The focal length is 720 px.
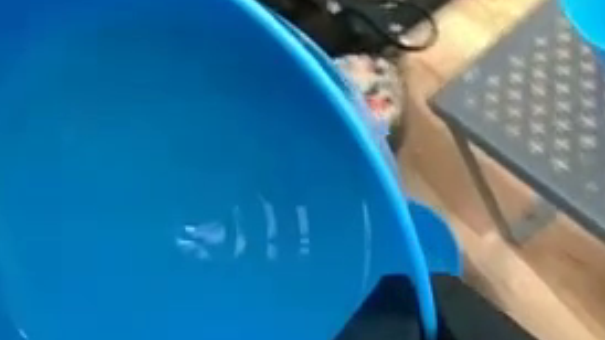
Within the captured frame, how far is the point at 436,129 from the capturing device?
54.4 cm

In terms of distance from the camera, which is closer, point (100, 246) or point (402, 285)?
point (402, 285)

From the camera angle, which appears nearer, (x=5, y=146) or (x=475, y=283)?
(x=5, y=146)

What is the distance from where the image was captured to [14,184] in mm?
153

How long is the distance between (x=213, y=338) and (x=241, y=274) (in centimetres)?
1.6

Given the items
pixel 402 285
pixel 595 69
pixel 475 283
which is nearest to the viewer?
pixel 402 285

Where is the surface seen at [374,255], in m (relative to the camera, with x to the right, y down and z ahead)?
(0.013, 0.015, 0.127)

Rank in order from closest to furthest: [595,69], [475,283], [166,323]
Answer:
[166,323], [595,69], [475,283]

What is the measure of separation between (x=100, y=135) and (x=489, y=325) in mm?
92

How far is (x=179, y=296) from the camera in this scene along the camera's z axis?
0.151 m

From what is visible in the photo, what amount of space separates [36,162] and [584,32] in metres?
0.223

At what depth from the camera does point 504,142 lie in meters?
0.323

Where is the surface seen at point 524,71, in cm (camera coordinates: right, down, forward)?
(10.9, -4.8, 34.3)

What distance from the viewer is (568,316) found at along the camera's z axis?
15.74 inches

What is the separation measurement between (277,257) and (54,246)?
5.0cm

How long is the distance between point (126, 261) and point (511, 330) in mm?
94

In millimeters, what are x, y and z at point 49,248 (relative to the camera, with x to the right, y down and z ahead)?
(-53, 17, 156)

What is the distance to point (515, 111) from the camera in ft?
1.084

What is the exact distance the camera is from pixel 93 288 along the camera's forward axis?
0.513 feet

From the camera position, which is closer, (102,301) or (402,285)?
(402,285)

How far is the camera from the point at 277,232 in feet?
0.462

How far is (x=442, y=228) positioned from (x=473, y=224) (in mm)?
50

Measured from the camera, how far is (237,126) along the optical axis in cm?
13.6
